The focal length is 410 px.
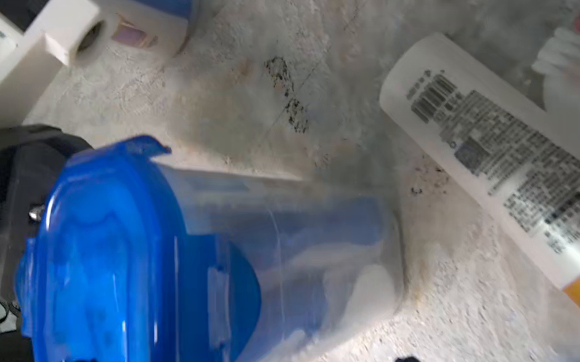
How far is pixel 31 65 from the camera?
17.0cm

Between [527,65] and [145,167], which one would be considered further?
[527,65]

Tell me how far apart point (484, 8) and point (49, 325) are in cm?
21.4

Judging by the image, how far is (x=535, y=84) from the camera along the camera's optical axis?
18.5 cm

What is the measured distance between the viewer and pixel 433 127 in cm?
18.6

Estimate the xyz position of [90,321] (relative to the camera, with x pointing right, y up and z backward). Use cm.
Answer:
(-5.9, -3.8, -11.8)

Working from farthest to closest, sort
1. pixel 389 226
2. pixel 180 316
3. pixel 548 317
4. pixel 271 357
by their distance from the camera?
pixel 389 226 > pixel 548 317 > pixel 271 357 > pixel 180 316

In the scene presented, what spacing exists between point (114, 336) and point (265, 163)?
17.1 centimetres

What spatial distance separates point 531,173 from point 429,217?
53mm

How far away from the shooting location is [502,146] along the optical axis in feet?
0.561

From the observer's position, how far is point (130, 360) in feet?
0.347

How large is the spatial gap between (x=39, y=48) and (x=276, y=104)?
0.143 m

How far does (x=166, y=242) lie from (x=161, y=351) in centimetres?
2.5

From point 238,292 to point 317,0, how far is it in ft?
0.634

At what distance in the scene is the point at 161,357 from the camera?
102 mm

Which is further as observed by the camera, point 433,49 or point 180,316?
point 433,49

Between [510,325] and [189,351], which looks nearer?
[189,351]

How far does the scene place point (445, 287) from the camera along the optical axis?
0.205 meters

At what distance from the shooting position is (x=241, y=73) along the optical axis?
288 millimetres

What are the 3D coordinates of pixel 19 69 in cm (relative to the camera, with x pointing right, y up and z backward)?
(-12.0, 4.6, -16.6)

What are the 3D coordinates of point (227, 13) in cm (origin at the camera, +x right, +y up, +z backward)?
(-4.8, 11.9, -30.1)

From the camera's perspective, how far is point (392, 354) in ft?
0.716

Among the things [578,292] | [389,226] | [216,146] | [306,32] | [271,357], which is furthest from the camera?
[216,146]
